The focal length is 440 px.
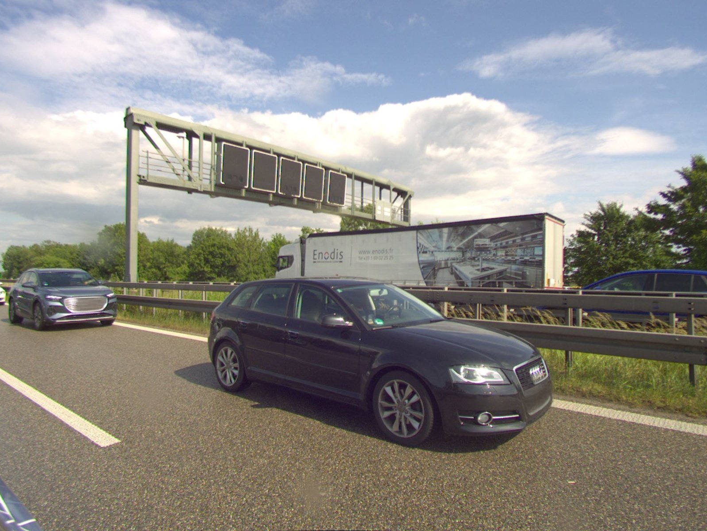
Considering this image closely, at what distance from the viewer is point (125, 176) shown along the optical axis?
1744 centimetres

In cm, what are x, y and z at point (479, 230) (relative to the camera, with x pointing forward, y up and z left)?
(1922, 146, -544)

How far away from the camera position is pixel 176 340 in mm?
9688

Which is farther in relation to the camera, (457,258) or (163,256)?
(163,256)

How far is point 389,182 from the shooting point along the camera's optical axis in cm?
3073

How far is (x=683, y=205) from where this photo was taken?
78.5 ft

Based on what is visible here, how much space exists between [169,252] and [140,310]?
2229 inches

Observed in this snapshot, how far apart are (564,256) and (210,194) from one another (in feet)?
50.0

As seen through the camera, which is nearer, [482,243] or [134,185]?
[134,185]

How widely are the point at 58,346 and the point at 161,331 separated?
8.45ft

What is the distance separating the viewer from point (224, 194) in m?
20.4

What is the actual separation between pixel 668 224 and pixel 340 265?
19206mm

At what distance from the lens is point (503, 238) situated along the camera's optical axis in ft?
60.7

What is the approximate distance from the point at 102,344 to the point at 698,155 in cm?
3152

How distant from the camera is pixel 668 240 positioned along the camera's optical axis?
1097 inches

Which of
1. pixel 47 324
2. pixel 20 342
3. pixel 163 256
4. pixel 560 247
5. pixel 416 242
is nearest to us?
pixel 20 342

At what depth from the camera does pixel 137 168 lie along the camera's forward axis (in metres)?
17.6

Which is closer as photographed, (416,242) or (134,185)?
(134,185)

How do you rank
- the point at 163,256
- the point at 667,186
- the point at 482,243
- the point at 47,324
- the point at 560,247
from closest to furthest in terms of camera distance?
the point at 47,324 < the point at 560,247 < the point at 482,243 < the point at 667,186 < the point at 163,256

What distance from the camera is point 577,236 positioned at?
54.9ft

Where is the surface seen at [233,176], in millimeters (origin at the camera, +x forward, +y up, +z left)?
(19973, 3936, 5522)

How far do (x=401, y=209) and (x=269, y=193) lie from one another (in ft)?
44.8

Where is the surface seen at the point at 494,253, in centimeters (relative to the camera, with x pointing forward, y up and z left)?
(1869, 49, -590)
